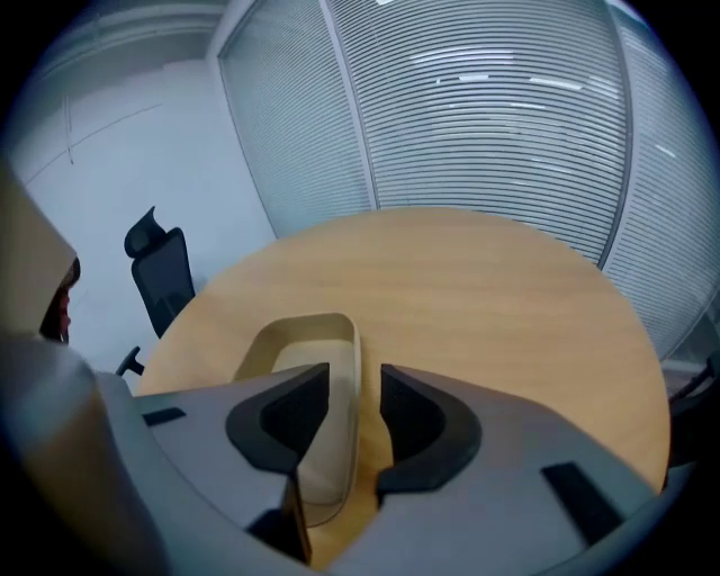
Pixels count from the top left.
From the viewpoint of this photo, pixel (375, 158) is 0.66 m away.
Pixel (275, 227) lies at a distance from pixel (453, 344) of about 1.68 m.
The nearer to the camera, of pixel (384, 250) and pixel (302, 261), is pixel (384, 250).
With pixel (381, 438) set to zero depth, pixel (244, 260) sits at 0.48 m.
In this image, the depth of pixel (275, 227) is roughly 1.45 m.
